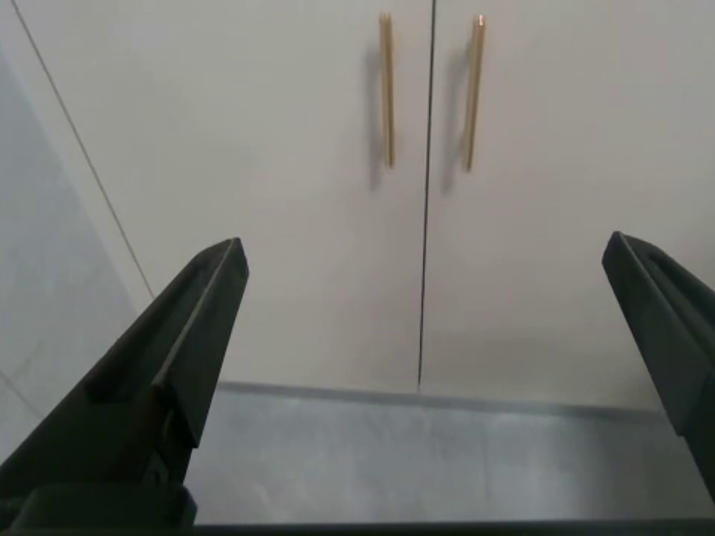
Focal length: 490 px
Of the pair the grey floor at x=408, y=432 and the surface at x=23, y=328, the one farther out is the grey floor at x=408, y=432.
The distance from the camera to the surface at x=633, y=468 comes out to 74.9cm.
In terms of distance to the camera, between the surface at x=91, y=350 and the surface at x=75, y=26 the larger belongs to the surface at x=91, y=350.
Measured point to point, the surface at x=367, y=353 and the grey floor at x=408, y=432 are 21.4cm apart.
